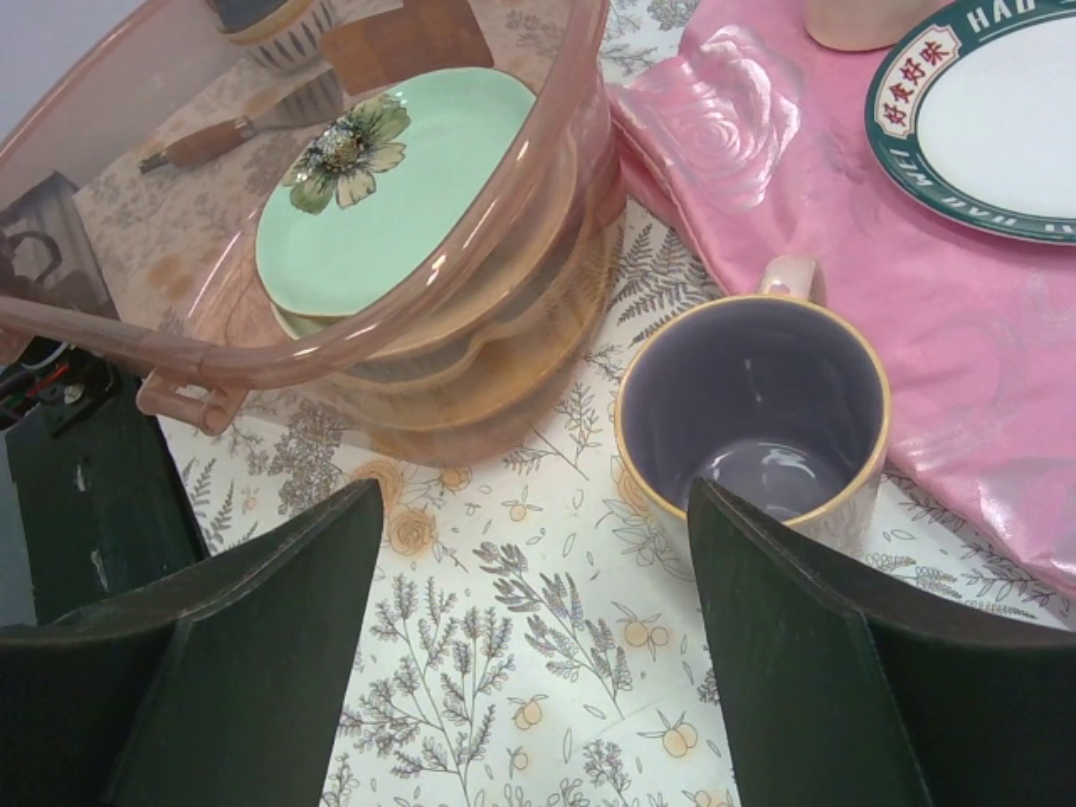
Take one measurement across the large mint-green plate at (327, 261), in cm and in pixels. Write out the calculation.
Real size ≈ 19.5 cm
Edge pixels: (268, 292), (516, 81)
Apparent size = √((516 - 268)² + (292 - 81)²) = 326 px
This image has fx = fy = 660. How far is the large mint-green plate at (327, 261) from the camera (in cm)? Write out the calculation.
Distance = focal length × real size / apparent size = 660 × 19.5 / 326 = 39.5 cm
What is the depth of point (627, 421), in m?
0.23
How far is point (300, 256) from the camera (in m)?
0.40
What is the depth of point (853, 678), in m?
0.07
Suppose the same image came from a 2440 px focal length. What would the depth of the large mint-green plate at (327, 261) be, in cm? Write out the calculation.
Distance = focal length × real size / apparent size = 2440 × 19.5 / 326 = 146.0 cm
